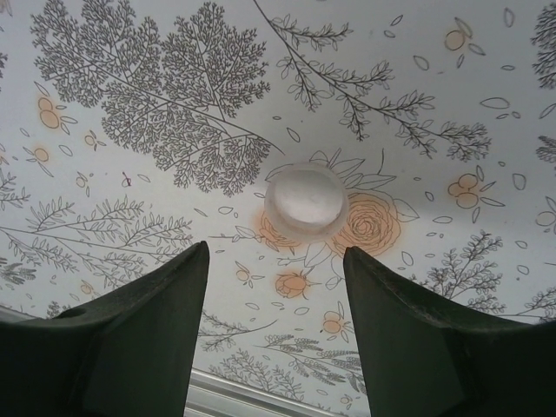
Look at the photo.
How far ahead of the fingertips is the small white cap @ x=306, y=199, measured along the gripper's pointing direction? Report lengths in cm.
3.3
How far do I need to slide sideways to line up with the small white cap @ x=306, y=199? Report lengths in cm. Use signs: + is right.
+1.5
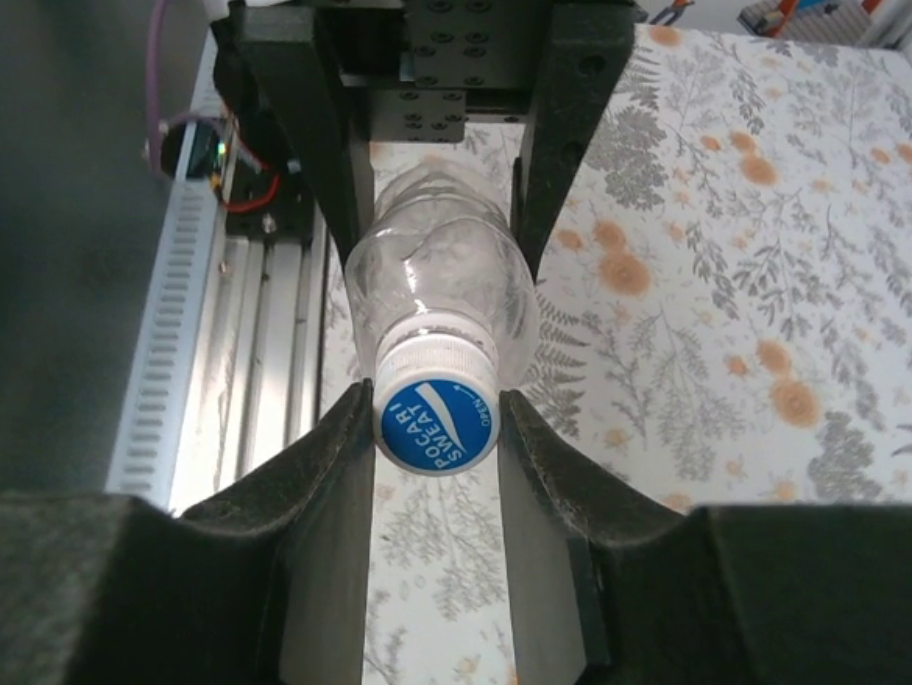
How far ahead of the fingertips is the bottle @ x=441, y=300, measured along the gripper's pointing direction? Report lengths in cm.
2.8
